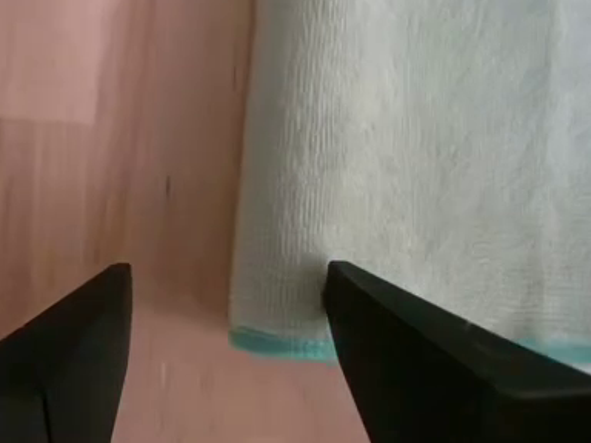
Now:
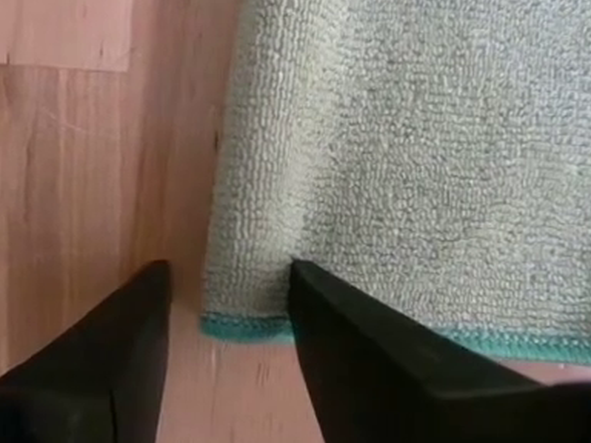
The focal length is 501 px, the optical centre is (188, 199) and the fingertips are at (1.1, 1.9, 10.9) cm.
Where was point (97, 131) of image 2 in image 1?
[67, 174]
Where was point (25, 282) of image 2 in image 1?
[0, 304]
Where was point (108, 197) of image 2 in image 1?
[75, 231]
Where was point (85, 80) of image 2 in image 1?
[57, 132]
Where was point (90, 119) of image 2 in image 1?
[61, 163]
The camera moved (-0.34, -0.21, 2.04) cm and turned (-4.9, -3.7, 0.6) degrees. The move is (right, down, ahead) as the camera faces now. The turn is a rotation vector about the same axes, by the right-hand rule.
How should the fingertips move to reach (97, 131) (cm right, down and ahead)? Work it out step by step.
Same point in image 1: (67, 174)
Lens distortion: small
With the camera's turn undone = (67, 174) rotated by (4.9, 3.7, -0.6) degrees = (99, 132)
Shift in x = 99 − 97 = 2 px, too small to triangulate
Estimated depth ≈ 10.3 cm
Right of the camera = (x − centre x) × depth / focal length = (97 − 188) × 10.3 / 501 = -1.9 cm
Down from the camera = (y − centre y) × depth / focal length = (131 − 199) × 10.3 / 501 = -1.4 cm
Offset = (right, down, depth) − fingertips = (-1.9, -1.4, 10.3) − (1.1, 1.9, 10.9) = (-3.0, -3.3, -0.6) cm
Between the fingers? no
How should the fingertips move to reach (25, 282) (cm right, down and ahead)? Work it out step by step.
Same point in image 1: (0, 304)
Lens distortion: small
With the camera's turn undone = (0, 304) rotated by (4.9, 3.7, -0.6) degrees = (39, 260)
Shift in y = 260 − 282 = -22 px
Pixels from centre = 260 − 199 = 61 px
Depth = (focal length × move down − pixels from centre × move ahead) / shift = (501 × (-0.21) − 61 × 2.04) / (-22) = (-105.21 − 124.44) / (-22) = -229.65 / (-22) = 10.4 cm
Right of the camera = (x − centre x) × depth / focal length = (25 − 188) × 10.4 / 501 = -3.4 cm
Down from the camera = (y − centre y) × depth / focal length = (282 − 199) × 10.4 / 501 = 1.7 cm
Offset = (right, down, depth) − fingertips = (-3.4, 1.7, 10.4) − (1.1, 1.9, 10.9) = (-4.5, -0.2, -0.5) cm
Between the fingers? maybe
